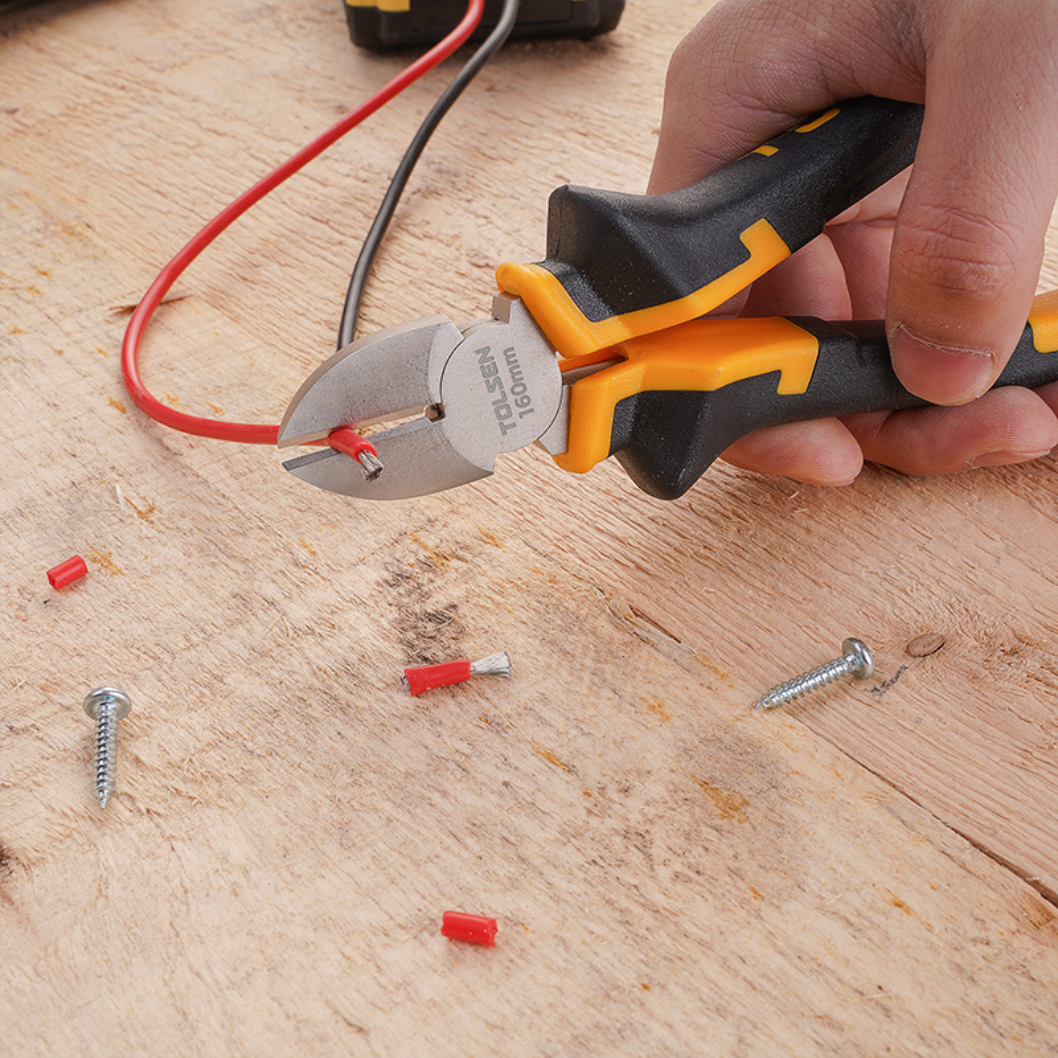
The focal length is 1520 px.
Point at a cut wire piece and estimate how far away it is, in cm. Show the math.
Pixel: (454, 672)
Opposite edges: (401, 681), (509, 661)
Apparent size = √((509 - 401)² + (681 - 661)²) = 110 px
Physical size ≈ 1.9 cm
Depth = focal length · physical size / apparent size = 1520 · 1.9 / 110 = 26.3 cm
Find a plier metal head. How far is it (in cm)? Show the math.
Pixel: (430, 404)
Opposite edges: (279, 446), (557, 366)
Apparent size = √((557 - 279)² + (446 - 366)²) = 289 px
Physical size ≈ 4.7 cm
Depth = focal length · physical size / apparent size = 1520 · 4.7 / 289 = 24.7 cm
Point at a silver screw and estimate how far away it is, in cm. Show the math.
Pixel: (823, 675)
Opposite edges: (754, 708), (869, 653)
Apparent size = √((869 - 754)² + (708 - 653)²) = 127 px
Physical size ≈ 2.2 cm
Depth = focal length · physical size / apparent size = 1520 · 2.2 / 127 = 26.3 cm
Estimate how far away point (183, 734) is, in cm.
25.5
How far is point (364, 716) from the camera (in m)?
0.258
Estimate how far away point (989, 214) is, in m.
0.247
